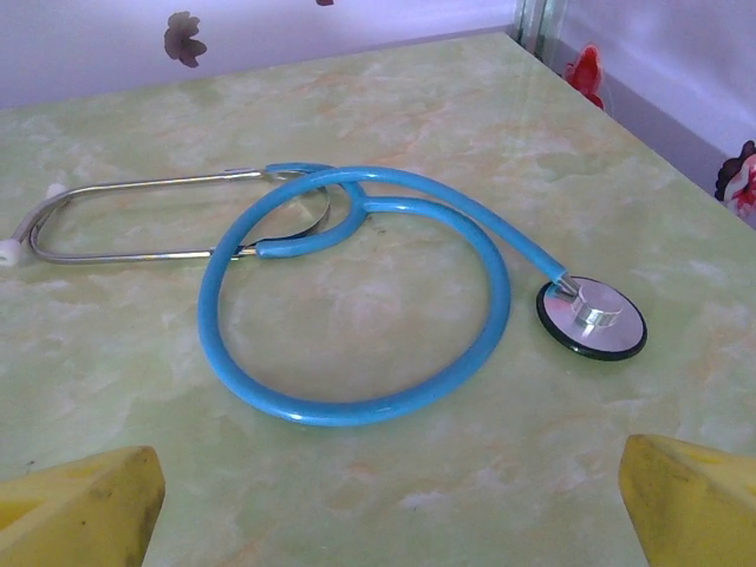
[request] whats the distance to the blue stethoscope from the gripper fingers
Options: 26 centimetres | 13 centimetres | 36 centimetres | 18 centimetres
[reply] 13 centimetres
